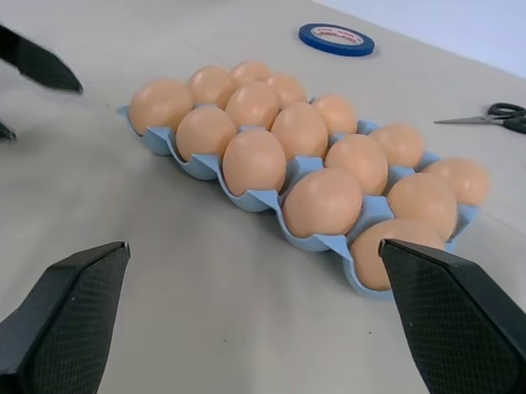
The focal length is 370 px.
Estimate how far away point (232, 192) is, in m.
0.23
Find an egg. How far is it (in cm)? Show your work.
Pixel: (356, 153)
Edges: (336, 142), (386, 179)
Size in pixels = √((386 − 336)² + (179 − 142)²) = 62 px
Real size ≈ 4.0 cm
Depth = focal length × real size / size in pixels = 370 × 4.0 / 62 = 23.9 cm
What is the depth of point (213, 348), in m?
0.18
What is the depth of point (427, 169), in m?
0.25
